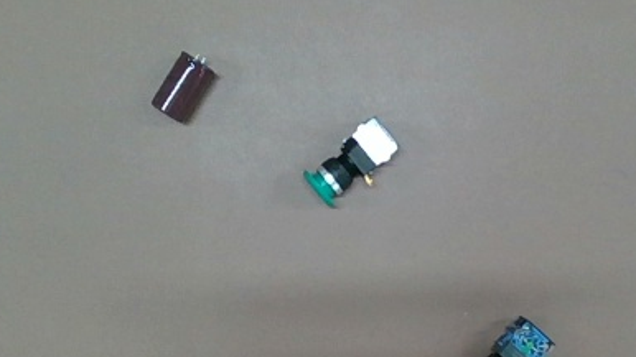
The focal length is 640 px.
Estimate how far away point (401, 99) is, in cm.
54.5
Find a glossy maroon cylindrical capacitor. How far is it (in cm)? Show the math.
Pixel: (190, 78)
Endpoints: (168, 114), (202, 57)
Apparent size = √((202 − 168)² + (114 − 57)²) = 66 px
Physical size ≈ 5.3 cm
Distance from the camera = focal length × physical size ÷ apparent size = 640 × 5.3 ÷ 66 = 51.4 cm
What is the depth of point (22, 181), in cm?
54.5
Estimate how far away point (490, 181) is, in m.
0.557
